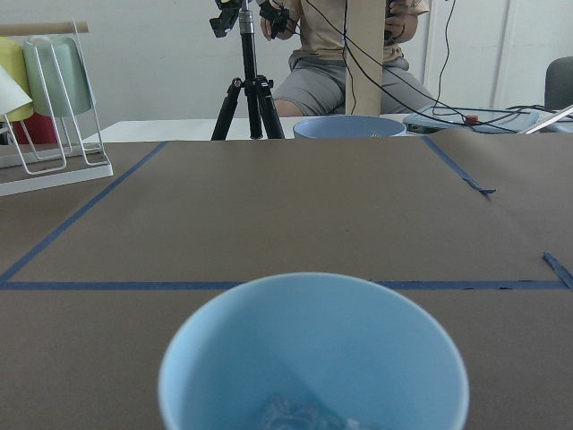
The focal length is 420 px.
Along the camera's viewing axis, the point at x=117, y=167 is 547 millimetres out.
Along the camera's viewing axis, the point at x=48, y=34 is 482 millimetres out.
Along the camera's viewing axis, the point at x=196, y=152 is 595 millimetres out.
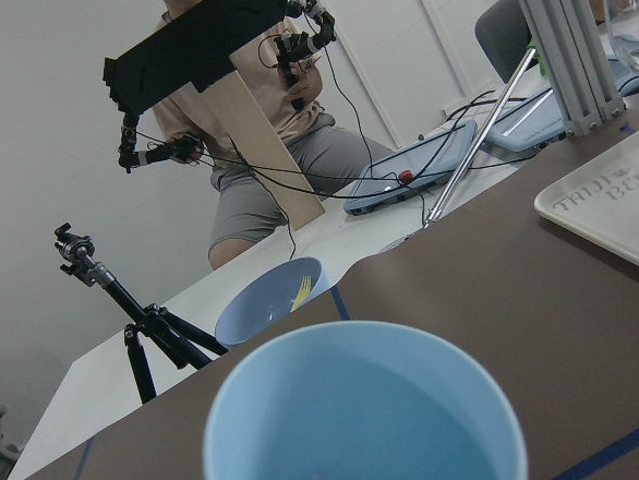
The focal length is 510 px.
Along the camera's viewing axis, the point at x=532, y=333 is 415 millimetres out.
Along the camera's viewing axis, the point at x=41, y=110 is 2232 millimetres out.
Along the camera's viewing axis, the point at x=424, y=64 is 2499 millimetres out.
